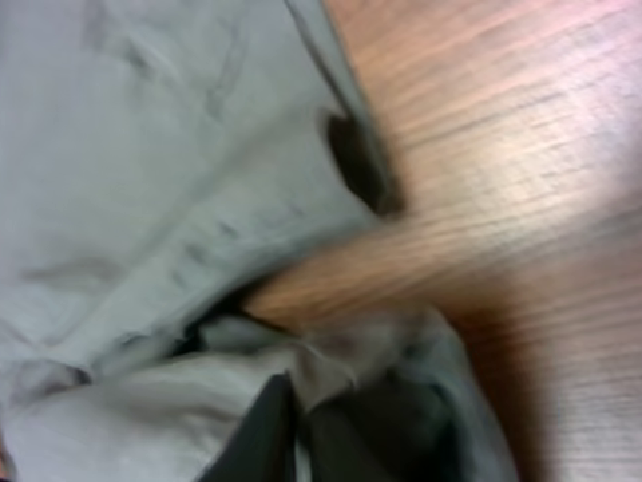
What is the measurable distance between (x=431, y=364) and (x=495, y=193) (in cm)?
5.5

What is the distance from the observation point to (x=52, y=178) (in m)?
0.250

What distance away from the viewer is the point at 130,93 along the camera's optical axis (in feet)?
0.662

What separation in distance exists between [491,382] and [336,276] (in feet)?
0.206

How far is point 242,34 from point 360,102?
0.197ft

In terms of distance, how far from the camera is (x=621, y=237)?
0.374ft

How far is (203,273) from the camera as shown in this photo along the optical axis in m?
0.156

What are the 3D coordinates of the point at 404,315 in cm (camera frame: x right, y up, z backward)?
(2.8, -2.5, -15.1)

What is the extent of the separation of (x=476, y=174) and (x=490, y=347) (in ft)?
0.176

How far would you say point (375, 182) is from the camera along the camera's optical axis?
14.7 centimetres

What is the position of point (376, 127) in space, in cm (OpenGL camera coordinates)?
(1.8, 3.8, -14.5)

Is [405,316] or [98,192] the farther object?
[98,192]

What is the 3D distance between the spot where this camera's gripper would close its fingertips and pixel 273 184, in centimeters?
6.2

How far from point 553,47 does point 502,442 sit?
11.3 centimetres

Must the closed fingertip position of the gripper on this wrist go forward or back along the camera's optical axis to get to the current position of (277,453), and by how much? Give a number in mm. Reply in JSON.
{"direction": "back", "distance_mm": 30}

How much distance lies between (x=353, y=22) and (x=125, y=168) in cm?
13.3

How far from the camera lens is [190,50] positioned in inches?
7.13

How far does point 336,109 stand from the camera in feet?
0.492

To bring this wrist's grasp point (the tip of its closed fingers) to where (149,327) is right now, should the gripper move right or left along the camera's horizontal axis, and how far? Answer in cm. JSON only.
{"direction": "left", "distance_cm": 6.9}

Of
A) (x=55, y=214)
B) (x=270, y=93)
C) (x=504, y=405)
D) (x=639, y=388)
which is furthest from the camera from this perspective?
(x=55, y=214)

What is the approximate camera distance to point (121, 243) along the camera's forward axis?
0.226 m

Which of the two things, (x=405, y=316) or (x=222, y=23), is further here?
(x=222, y=23)

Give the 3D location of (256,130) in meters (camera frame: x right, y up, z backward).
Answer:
(-0.026, 0.043, -0.169)

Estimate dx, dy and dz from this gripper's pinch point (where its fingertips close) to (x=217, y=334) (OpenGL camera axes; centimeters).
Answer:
(-4.3, -0.9, -10.5)

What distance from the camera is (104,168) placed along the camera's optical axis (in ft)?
0.720

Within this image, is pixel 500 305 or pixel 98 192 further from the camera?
pixel 98 192

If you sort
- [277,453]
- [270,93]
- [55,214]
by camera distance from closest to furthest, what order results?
[277,453], [270,93], [55,214]
